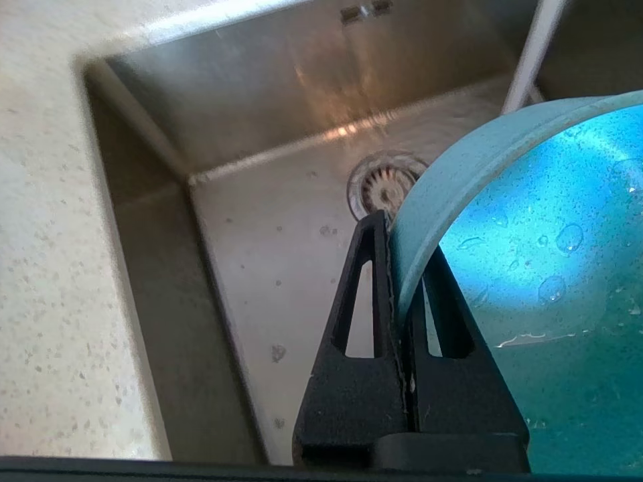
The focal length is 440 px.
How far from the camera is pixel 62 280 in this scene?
0.943 feet

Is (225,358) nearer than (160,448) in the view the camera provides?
No

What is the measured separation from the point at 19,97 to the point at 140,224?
0.124 m

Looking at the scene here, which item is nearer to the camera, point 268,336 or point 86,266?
point 86,266

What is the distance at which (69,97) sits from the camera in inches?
13.15

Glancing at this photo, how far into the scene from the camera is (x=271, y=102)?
47.4 centimetres

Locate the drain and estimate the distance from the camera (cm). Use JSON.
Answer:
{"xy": [382, 187], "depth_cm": 54.0}

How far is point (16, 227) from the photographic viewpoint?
29.9 centimetres

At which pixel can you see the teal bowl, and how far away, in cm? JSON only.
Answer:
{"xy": [587, 282], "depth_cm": 16.4}

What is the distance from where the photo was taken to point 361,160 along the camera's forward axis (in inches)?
21.67

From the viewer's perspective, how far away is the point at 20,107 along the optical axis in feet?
1.089

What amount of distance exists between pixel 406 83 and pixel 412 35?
0.073m

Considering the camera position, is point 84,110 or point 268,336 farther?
point 268,336

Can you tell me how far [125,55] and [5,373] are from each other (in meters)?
0.251

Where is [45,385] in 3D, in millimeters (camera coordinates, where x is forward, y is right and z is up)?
(269, -165, -87)

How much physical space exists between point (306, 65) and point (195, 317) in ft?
0.885

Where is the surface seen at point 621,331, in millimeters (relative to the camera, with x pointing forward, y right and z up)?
(161, 116, -35)

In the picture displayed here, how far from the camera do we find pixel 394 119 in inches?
22.19

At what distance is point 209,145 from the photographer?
0.504 metres
